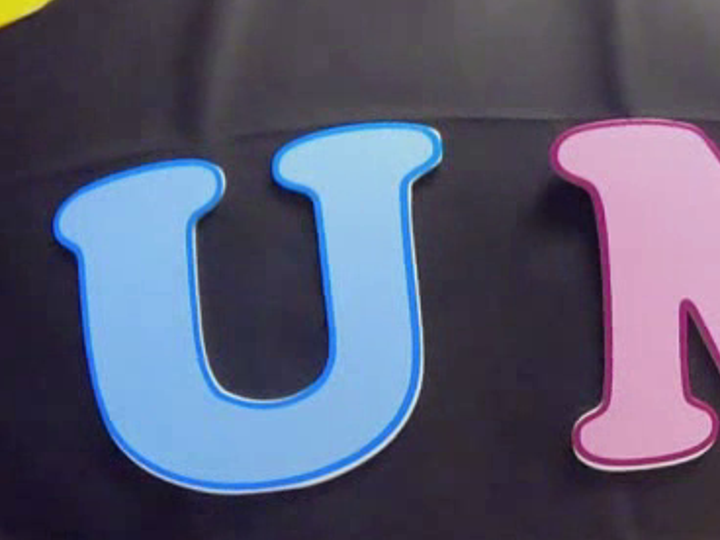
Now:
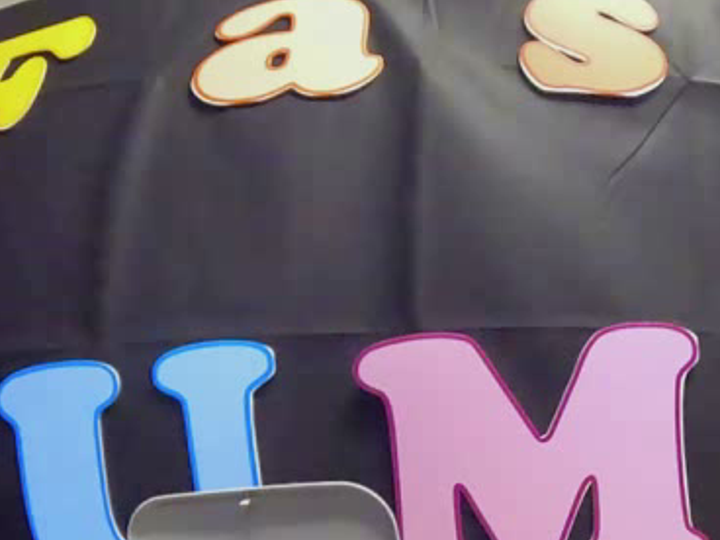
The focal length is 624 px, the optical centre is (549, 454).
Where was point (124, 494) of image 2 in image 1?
[224, 321]
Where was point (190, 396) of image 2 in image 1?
[324, 190]
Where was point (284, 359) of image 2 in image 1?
[454, 145]
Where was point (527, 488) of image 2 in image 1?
out of view
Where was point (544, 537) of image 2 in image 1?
out of view
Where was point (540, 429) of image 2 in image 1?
out of view
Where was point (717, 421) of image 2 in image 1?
out of view
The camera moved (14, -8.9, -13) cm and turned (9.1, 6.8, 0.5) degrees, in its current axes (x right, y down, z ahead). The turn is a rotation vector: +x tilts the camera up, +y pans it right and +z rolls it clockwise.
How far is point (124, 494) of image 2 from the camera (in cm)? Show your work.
Match in image 1: (224, 321)
Lens distortion: too large to triangulate
Depth ≈ 54.7 cm
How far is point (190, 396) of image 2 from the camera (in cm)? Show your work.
Match in image 1: (324, 190)
Lens distortion: too large to triangulate
Depth ≈ 55.4 cm
